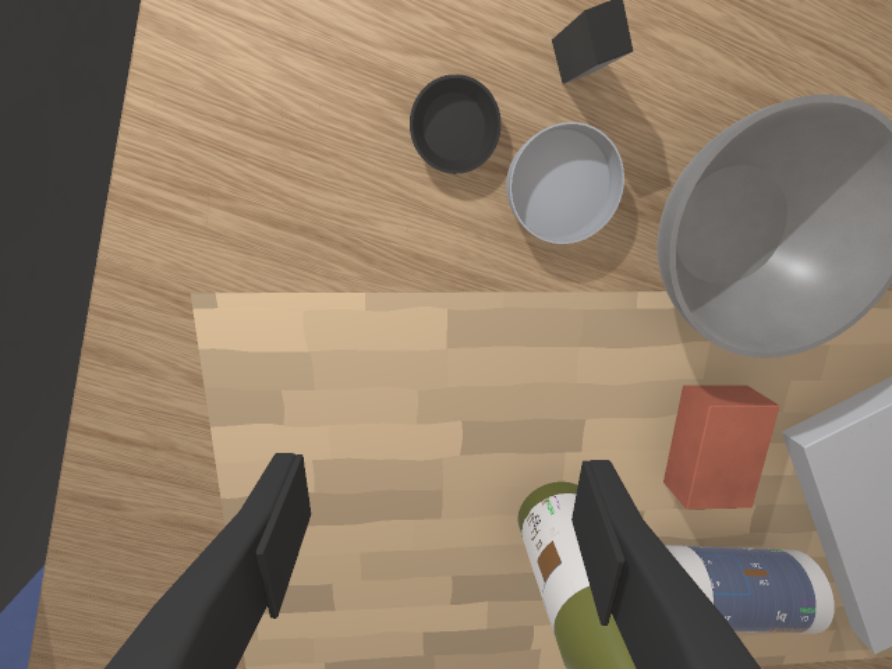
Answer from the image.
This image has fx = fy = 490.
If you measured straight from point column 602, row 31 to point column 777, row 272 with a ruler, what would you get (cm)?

20.3

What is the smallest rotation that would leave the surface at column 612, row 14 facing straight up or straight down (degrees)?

0

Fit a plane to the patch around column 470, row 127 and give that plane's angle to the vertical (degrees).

90

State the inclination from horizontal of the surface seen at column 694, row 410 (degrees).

90

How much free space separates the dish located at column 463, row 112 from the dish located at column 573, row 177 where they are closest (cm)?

1.3

